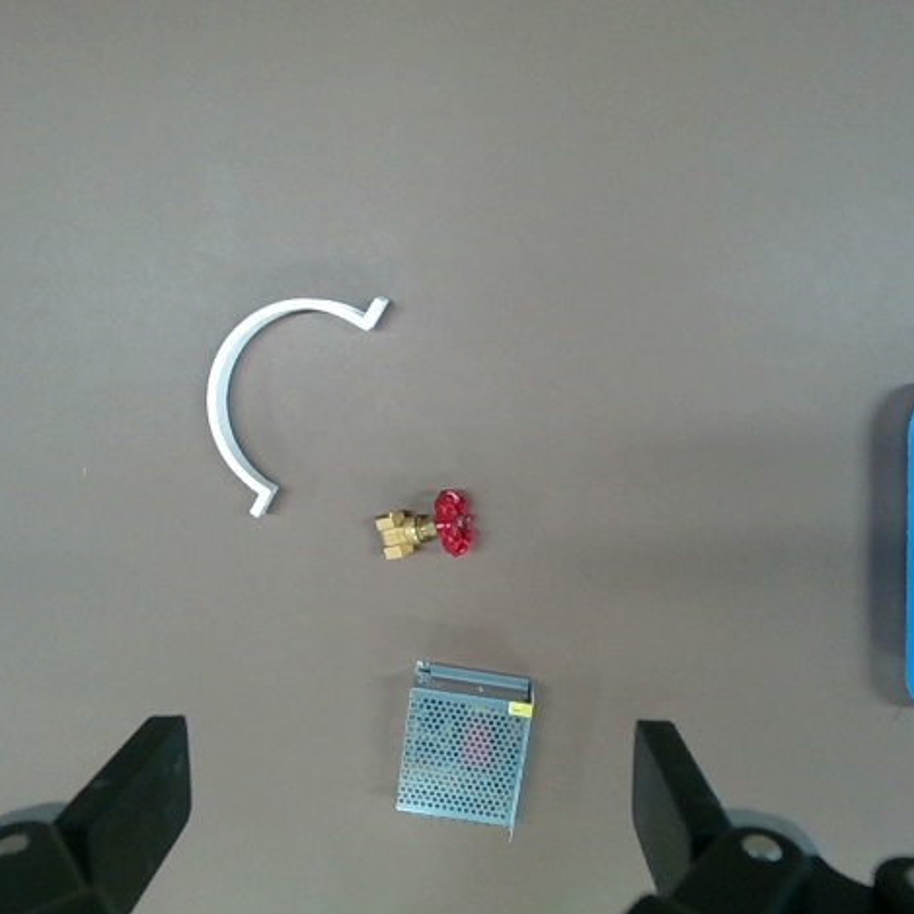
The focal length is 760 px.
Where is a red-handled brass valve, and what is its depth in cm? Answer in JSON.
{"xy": [402, 527], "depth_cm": 59.7}
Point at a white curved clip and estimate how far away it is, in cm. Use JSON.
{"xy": [225, 361], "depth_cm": 58.7}
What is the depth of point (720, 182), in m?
0.57
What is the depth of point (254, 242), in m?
0.59
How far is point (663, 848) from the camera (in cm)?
12.8
